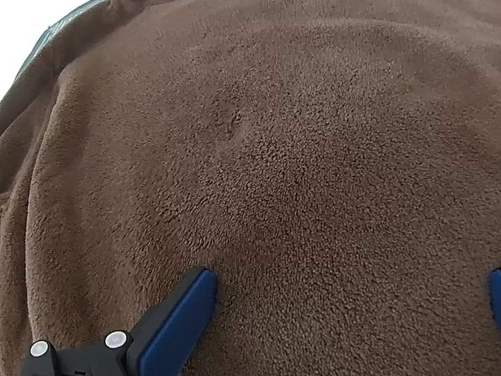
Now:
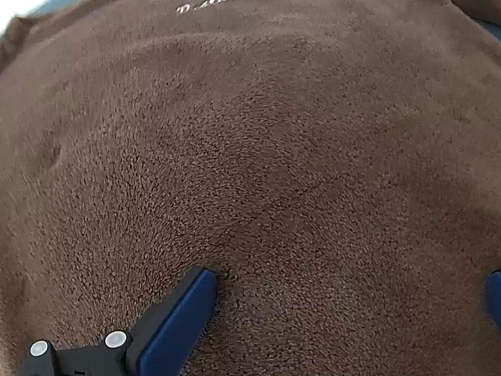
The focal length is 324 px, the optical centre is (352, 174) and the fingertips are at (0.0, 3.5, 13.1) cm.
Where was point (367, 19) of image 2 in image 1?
out of view
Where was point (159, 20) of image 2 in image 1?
[337, 1]
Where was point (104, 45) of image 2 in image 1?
[272, 16]
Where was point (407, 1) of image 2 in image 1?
out of view
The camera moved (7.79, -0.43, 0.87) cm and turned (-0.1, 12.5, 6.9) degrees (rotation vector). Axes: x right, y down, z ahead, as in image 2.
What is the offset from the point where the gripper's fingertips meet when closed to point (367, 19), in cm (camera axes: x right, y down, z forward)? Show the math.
Same point in image 1: out of view, so can't triangulate
Estimated depth ≈ 20.0 cm
Right of the camera ≈ 1.0 cm
Down from the camera ≈ -10.4 cm
Offset = (right, down, depth) - fingertips = (1.0, -10.4, 20.0) - (0.0, 3.5, 13.1) = (1.0, -13.9, 6.9) cm
Between the fingers? no
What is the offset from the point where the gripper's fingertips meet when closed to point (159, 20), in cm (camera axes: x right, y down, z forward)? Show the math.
Same point in image 1: (337, 1)
Lens distortion: too large to triangulate
Estimated depth ≈ 20.1 cm
Right of the camera ≈ -15.2 cm
Down from the camera ≈ -12.1 cm
Offset = (right, down, depth) - fingertips = (-15.2, -12.1, 20.1) - (0.0, 3.5, 13.1) = (-15.2, -15.6, 7.0) cm
Between the fingers? no
